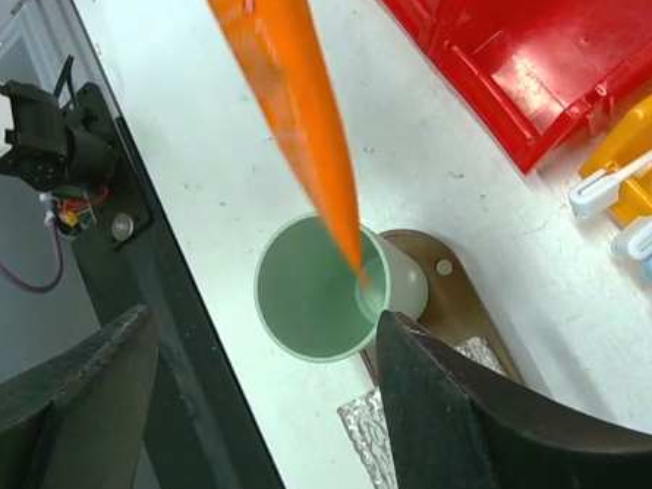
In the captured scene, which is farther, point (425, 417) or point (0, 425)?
point (425, 417)

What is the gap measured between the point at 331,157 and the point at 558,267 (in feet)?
1.059

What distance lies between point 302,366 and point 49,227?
381 mm

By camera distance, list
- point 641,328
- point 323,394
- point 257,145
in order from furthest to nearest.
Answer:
point 257,145 → point 323,394 → point 641,328

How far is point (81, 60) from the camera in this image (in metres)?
0.673

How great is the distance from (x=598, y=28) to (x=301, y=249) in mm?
267

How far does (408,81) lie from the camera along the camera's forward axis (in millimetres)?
490

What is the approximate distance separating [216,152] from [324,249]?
23.5 centimetres

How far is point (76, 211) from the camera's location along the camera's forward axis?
0.641 metres

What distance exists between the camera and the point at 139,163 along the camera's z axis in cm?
62.1

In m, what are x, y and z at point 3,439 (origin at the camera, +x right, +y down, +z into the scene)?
(-0.038, 0.023, 0.064)

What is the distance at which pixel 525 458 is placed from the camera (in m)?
0.066

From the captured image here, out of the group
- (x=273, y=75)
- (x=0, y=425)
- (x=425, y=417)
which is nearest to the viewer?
(x=0, y=425)

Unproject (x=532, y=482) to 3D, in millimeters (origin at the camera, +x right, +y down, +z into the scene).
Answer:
(22, 26, 64)

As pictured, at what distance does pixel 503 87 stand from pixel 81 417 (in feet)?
1.406

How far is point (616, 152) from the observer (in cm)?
36.7

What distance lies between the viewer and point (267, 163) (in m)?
0.545

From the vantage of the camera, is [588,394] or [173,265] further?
[173,265]

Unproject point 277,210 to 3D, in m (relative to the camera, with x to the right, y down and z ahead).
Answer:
(-0.046, -0.032, 0.536)

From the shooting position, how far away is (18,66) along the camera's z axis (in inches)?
28.72

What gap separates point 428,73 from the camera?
1.584 feet

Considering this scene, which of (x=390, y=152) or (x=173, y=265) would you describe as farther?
(x=173, y=265)

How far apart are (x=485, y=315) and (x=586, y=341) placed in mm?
70
